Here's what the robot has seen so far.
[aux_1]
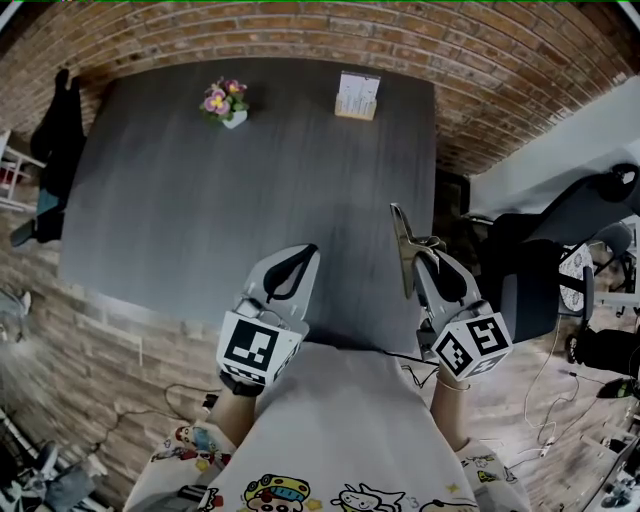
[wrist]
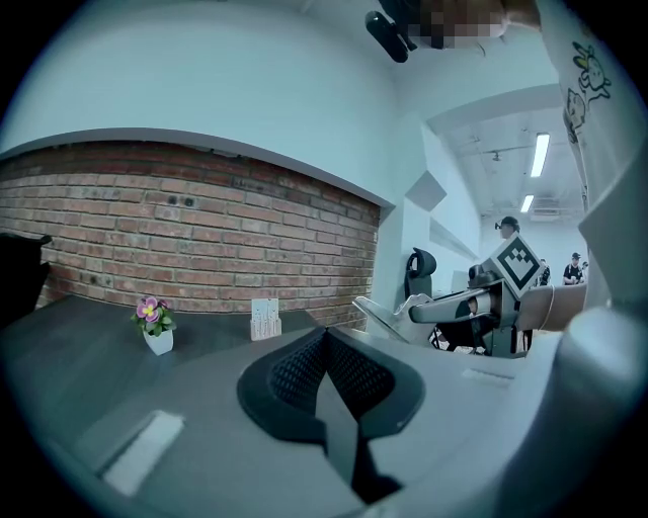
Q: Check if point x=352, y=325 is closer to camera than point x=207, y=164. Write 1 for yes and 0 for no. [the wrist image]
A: 0
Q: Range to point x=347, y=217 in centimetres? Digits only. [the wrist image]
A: 85.7
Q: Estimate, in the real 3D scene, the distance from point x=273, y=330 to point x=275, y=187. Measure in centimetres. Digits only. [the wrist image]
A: 58.4
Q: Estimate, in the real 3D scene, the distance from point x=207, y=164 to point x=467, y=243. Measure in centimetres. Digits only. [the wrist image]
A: 337.0
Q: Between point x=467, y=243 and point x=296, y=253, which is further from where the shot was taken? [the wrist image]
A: point x=467, y=243
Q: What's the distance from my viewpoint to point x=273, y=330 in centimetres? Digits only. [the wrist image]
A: 47.4
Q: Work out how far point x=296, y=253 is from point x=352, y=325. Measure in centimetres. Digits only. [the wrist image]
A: 60.7
